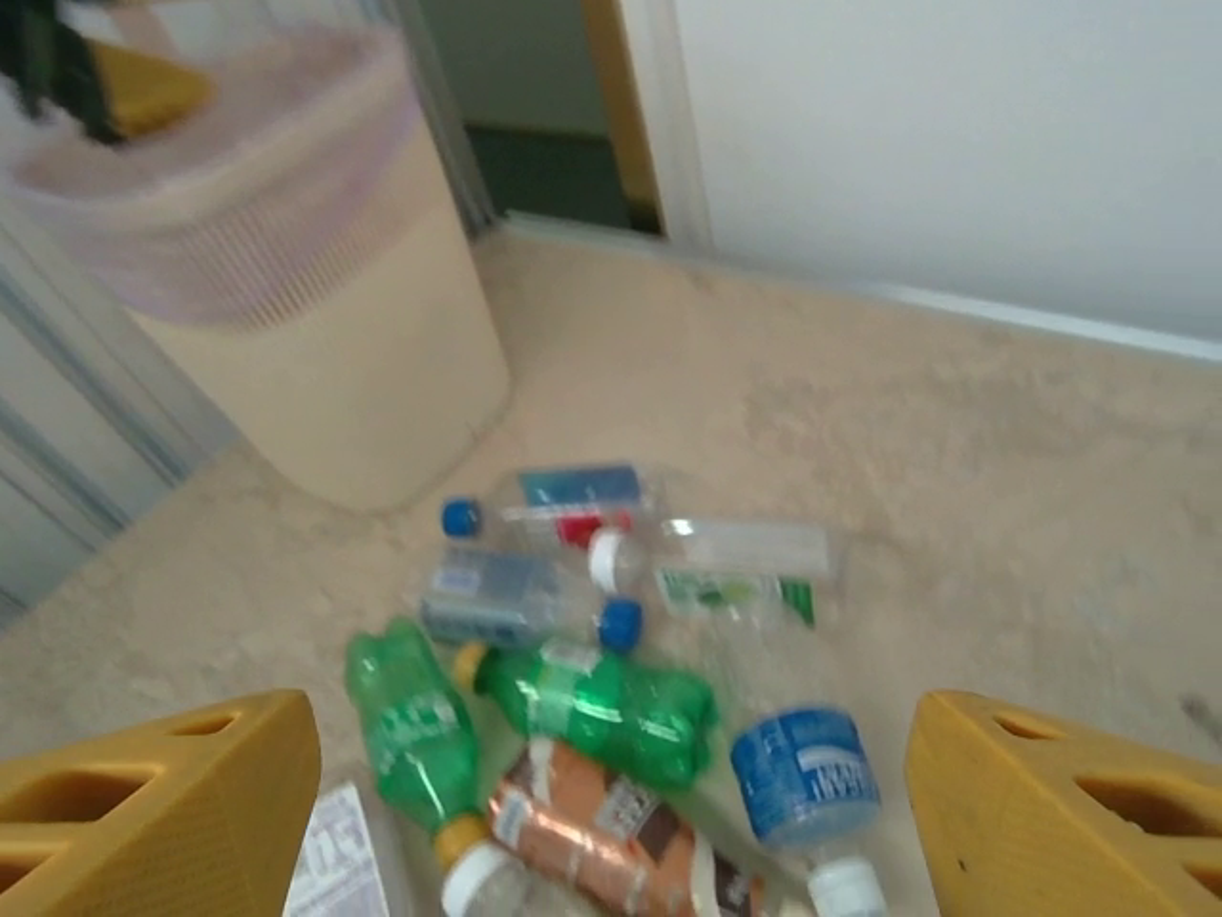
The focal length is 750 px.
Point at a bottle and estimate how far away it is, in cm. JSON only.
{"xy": [638, 717], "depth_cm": 39.7}
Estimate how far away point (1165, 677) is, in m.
0.40
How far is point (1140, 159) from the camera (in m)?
0.55
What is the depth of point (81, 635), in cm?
61.8
